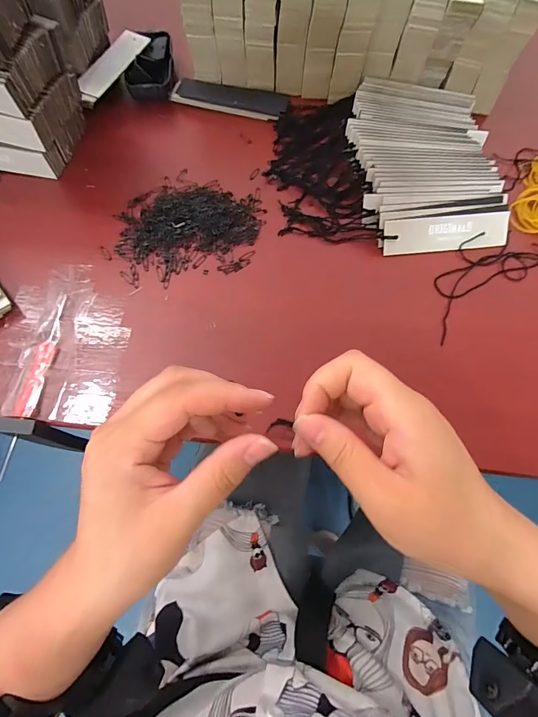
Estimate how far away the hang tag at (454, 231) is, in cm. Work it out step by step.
Edges: (382, 242), (508, 231)
True size ≈ 12.3 cm
Size in pixels = sqrt((508 - 382)^2 + (242 - 231)^2) = 126 px
Focal length ≈ 370 px
Distance from the camera = focal length * true size / size in pixels = 370 * 12.3 / 126 = 36.1 cm
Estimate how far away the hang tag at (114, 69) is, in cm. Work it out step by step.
Edges: (143, 35), (81, 99)
True size ≈ 10.1 cm
Size in pixels = sqrt((143 - 81)^2 + (99 - 35)^2) = 89 px
Distance from the camera = focal length * true size / size in pixels = 370 * 10.1 / 89 = 42.0 cm
